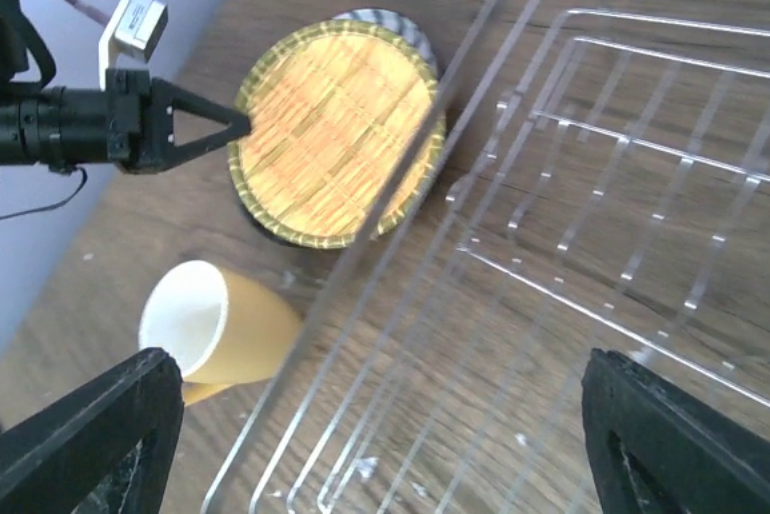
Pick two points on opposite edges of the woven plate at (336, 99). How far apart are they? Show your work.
Physical size ≈ 18.2 cm
Edge pixels: (262, 224), (376, 26)
Size in pixels = √((376 - 262)² + (224 - 26)²) = 228 px
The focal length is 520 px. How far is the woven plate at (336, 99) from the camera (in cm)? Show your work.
Distance from the camera = focal length × physical size / size in pixels = 520 × 18.2 / 228 = 41.5 cm
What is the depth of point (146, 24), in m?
0.388
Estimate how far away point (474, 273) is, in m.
0.369
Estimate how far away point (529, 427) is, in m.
0.313
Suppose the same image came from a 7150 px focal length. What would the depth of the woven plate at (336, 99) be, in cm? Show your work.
Distance from the camera = focal length × physical size / size in pixels = 7150 × 18.2 / 228 = 570.7 cm
